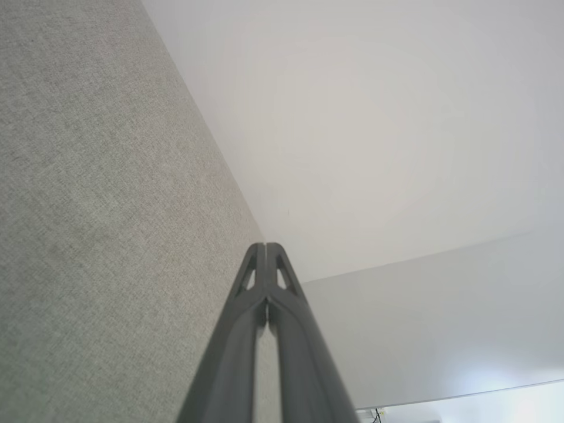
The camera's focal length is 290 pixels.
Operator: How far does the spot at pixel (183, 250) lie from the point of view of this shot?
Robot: Approximately 24.3 cm.
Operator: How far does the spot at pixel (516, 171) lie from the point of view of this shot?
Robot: Approximately 58.2 cm.
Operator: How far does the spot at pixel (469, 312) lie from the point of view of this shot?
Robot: Approximately 76.6 cm.
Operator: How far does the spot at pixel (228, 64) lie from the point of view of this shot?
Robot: Approximately 51.7 cm.
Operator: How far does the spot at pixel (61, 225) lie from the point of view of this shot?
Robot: Approximately 15.0 cm.
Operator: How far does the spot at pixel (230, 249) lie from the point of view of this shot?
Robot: Approximately 32.8 cm.
